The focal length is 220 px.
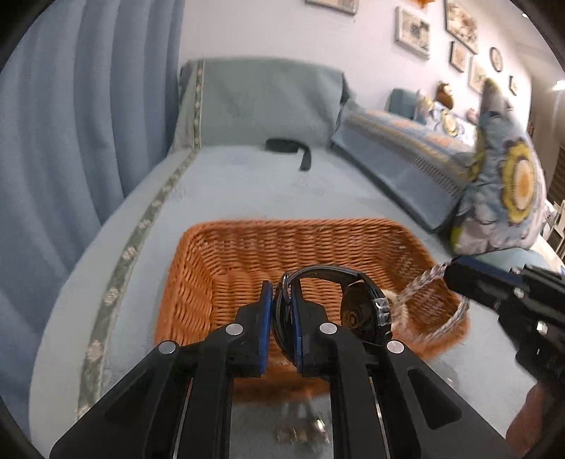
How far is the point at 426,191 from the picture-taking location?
1.494 ft

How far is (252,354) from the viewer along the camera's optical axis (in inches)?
2.76

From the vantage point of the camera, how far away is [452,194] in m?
0.384

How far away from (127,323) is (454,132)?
5.122ft

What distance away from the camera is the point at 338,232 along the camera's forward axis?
27.0 centimetres

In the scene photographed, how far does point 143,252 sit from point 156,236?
1.74 inches

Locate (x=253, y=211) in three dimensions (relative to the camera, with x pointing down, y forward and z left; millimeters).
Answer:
(-41, 408, 53)

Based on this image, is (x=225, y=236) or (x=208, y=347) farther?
(x=225, y=236)

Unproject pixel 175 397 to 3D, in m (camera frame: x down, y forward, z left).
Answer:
(0.054, 0.050, 0.035)

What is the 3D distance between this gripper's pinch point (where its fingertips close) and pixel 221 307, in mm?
116

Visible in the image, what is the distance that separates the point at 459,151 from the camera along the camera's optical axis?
0.397 metres

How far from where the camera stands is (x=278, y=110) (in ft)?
2.882

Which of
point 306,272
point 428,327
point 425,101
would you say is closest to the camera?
point 306,272

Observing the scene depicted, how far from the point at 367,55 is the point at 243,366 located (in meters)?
1.454

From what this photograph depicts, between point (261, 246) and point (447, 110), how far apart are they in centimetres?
143.7

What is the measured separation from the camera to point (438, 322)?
0.597ft

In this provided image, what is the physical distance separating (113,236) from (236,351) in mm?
390

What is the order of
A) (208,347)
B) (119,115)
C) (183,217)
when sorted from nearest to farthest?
(208,347)
(183,217)
(119,115)

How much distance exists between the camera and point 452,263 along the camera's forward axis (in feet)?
0.308

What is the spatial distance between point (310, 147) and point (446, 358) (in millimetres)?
942

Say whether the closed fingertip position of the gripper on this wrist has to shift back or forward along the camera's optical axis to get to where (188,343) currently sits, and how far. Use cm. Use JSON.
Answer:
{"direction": "forward", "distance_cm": 2.2}

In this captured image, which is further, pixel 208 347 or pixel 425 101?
pixel 425 101

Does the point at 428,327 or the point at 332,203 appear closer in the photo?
the point at 428,327

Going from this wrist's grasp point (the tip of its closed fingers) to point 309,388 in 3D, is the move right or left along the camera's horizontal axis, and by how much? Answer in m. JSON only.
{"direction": "right", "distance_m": 0.018}

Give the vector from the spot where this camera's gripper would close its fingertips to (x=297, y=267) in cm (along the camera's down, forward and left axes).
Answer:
(0.8, 14.3, -2.1)

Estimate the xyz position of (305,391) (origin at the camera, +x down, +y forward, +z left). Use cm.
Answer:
(10.3, 11.4, -1.6)

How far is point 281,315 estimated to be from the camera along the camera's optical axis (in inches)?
4.24
